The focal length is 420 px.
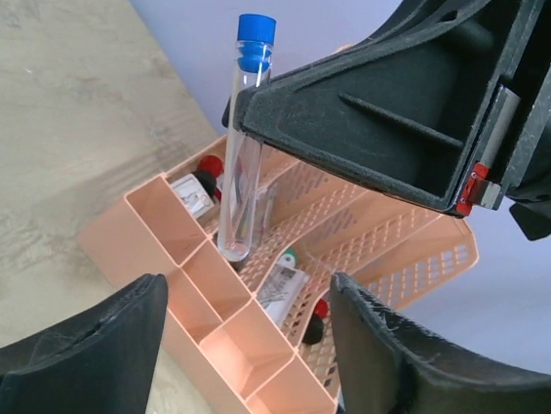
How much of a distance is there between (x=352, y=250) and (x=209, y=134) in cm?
30.8

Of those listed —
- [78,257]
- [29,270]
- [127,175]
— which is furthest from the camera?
[127,175]

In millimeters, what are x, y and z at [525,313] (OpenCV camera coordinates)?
(394, 169, 661)

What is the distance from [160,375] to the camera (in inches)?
16.57

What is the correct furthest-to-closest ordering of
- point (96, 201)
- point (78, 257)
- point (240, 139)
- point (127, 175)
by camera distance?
point (127, 175) > point (96, 201) > point (78, 257) > point (240, 139)

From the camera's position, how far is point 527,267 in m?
0.638

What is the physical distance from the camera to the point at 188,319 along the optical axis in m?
0.440

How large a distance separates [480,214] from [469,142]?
546 mm

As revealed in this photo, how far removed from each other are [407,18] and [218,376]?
1.222 ft

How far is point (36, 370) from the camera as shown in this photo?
0.213 feet

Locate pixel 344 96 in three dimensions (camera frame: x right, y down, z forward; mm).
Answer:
(24, -38, 144)

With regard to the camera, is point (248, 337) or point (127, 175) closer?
point (248, 337)

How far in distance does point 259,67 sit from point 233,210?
48 mm

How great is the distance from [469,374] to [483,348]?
750 mm

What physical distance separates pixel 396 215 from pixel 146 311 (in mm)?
544

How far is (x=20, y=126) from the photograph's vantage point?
0.430 m

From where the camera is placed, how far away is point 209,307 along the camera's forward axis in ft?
1.420

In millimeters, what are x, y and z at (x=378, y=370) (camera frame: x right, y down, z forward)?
(21, 34, 86)

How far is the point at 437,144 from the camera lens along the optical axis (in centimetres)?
15.6

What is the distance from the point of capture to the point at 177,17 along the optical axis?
2.367 ft

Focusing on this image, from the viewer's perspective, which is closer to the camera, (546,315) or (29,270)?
(29,270)

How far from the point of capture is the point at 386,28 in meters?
0.178

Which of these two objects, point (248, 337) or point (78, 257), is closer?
point (78, 257)
